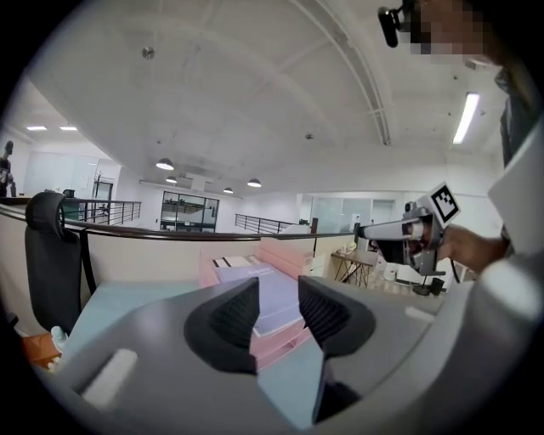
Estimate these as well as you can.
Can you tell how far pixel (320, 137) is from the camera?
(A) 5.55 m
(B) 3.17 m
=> (B)
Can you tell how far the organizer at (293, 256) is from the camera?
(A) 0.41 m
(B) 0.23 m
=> (A)
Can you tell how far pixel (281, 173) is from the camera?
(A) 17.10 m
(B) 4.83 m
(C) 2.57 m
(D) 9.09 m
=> (B)
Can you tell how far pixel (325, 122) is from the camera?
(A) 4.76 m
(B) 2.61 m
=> (B)
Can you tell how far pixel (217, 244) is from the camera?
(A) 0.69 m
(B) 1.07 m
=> (A)
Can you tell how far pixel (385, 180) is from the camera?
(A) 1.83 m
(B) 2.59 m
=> (B)
